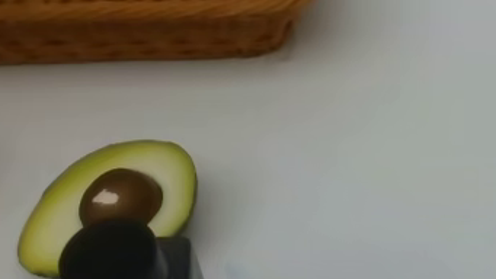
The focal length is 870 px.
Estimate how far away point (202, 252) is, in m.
0.453
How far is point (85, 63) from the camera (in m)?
0.551
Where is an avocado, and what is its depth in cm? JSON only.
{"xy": [140, 180], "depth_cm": 42.8}
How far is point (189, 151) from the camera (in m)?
0.500
